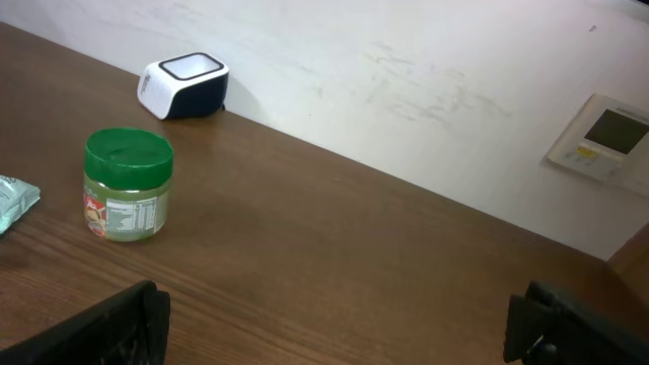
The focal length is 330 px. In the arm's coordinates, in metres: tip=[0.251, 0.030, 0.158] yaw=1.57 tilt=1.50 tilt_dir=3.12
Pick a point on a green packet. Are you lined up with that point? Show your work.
Green packet: pixel (18, 193)
Spot straight below the gripper: below the picture
Error right in the picture ≈ -0.216 m
Error up in the picture ≈ 0.161 m
Picture right, in the arm's axes = (cos(yaw), sin(yaw)) = (cos(1.57), sin(1.57)) = (0.001, 1.000)
Picture up, in the arm's axes = (-sin(yaw), cos(yaw)) = (-1.000, 0.001)
Move = error right · picture right + error up · picture up = -0.216 · (0.001, 1.000) + 0.161 · (-1.000, 0.001) = (-0.161, -0.216) m
New position = tip + move = (0.251, 0.030) + (-0.161, -0.216) = (0.090, -0.186) m
Distance to move = √((-0.161)² + (-0.216)²) = 0.269 m
Lined up (within 0.02 m)? 0.269 ≥ 0.02, so no
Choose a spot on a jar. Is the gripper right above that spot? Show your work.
Jar: pixel (129, 153)
Spot straight below the gripper: below the picture
Error right in the picture ≈ -0.139 m
Error up in the picture ≈ 0.177 m
Picture right, in the arm's axes = (cos(yaw), sin(yaw)) = (cos(1.57), sin(1.57)) = (0.001, 1.000)
Picture up, in the arm's axes = (-sin(yaw), cos(yaw)) = (-1.000, 0.001)
Move = error right · picture right + error up · picture up = -0.139 · (0.001, 1.000) + 0.177 · (-1.000, 0.001) = (-0.177, -0.139) m
New position = tip + move = (0.251, 0.030) + (-0.177, -0.139) = (0.074, -0.109) m
Distance to move = √((-0.177)² + (-0.139)²) = 0.225 m
Lined up (within 0.02 m)? 0.225 ≥ 0.02, so no
